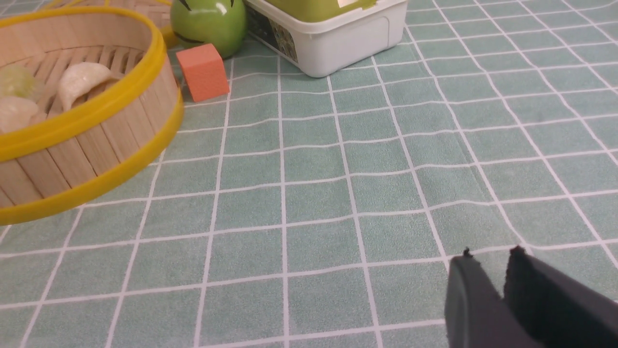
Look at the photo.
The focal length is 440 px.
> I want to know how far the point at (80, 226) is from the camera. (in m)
Roughly 0.304m.
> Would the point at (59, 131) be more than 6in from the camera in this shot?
Yep.
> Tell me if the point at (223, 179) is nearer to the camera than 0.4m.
Yep.
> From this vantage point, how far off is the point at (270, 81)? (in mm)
Roughly 421mm.
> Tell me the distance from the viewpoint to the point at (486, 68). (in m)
Roughly 0.406m.
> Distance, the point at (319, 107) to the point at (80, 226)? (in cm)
Roughly 20.7cm.
